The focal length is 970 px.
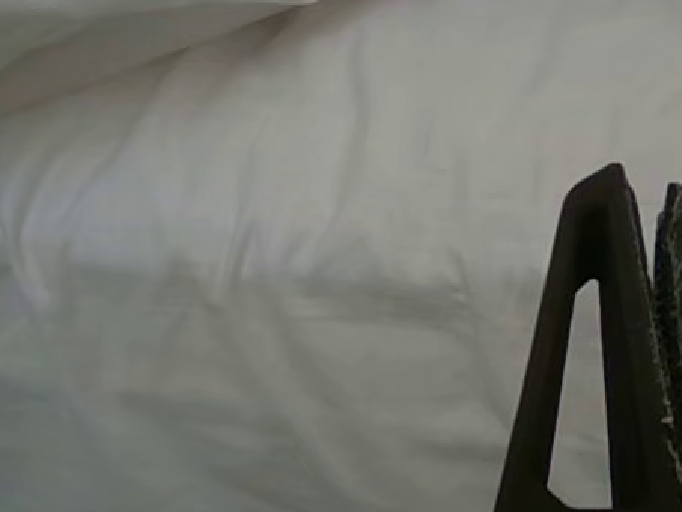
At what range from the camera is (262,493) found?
1.078 ft

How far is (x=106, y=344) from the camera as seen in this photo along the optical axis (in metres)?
0.32

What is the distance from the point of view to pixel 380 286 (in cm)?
27.4

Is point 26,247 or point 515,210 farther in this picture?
point 26,247

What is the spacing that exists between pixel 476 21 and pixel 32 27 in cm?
12.0

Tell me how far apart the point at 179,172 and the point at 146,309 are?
42mm

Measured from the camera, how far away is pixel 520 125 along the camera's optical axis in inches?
10.51

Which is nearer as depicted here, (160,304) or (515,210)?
(515,210)

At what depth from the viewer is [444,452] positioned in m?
0.29

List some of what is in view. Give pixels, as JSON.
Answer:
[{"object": "sheet", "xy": [667, 164]}]

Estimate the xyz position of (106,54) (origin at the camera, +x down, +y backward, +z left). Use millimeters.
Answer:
(-58, -304, 65)

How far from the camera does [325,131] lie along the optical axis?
29.1 cm

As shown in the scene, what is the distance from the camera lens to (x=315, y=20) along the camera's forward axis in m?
0.31

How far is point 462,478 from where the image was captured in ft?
0.95

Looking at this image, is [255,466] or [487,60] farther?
[255,466]

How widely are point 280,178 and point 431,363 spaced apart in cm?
6.9

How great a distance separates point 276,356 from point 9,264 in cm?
8.8

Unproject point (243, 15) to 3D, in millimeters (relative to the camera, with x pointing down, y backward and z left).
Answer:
(-71, -301, 27)
